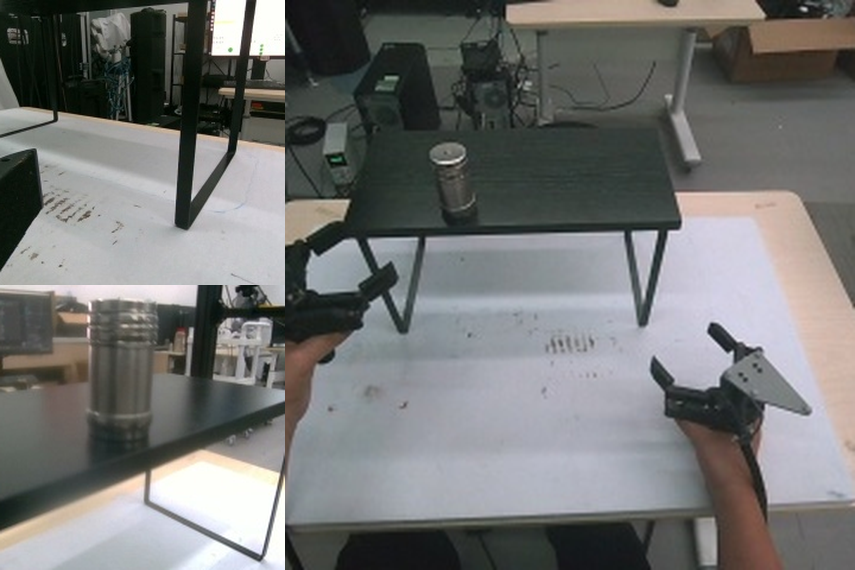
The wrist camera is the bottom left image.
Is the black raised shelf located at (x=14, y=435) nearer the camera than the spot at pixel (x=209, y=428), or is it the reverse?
the black raised shelf located at (x=14, y=435)
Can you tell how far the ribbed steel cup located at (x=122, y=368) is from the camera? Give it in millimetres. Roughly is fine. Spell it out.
one hundred eighty-three millimetres
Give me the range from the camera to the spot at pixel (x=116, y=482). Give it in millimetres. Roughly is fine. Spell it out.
one hundred seventy-two millimetres
